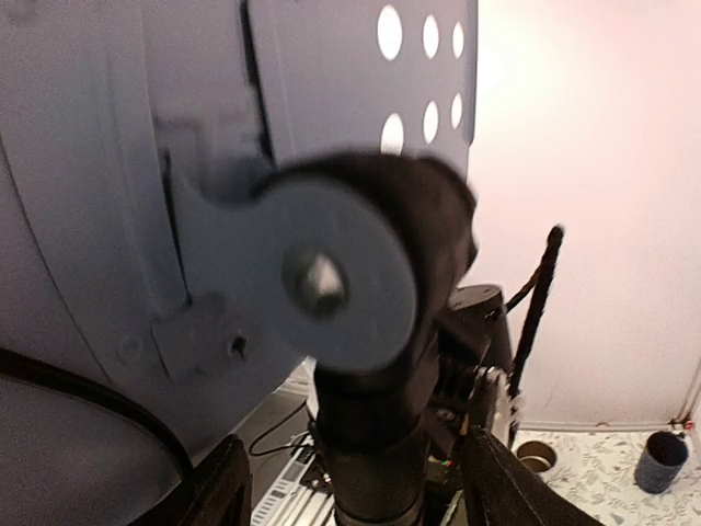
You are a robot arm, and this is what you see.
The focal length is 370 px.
**Question:** Does the gap between the lens and the spot at pixel x=621, y=384 exceed 10 in? Return a boolean.
**Answer:** True

**Question:** Does the gap between the lens and the spot at pixel x=594, y=464 exceed 50 in? Return a boolean.
**Answer:** False

**Question:** Does the gap between the lens and the spot at pixel x=257, y=441 exceed 15 in? Return a boolean.
**Answer:** True

**Question:** Does the gap between the lens and the spot at pixel x=507, y=109 exceed 13 in? Return a boolean.
**Answer:** True

**Question:** Does the gap between the lens and the spot at pixel x=162, y=378 exceed 1 in? Return a boolean.
**Answer:** True

**Question:** Does the gap between the lens and the spot at pixel x=495, y=31 exceed 10 in? Return a boolean.
**Answer:** True

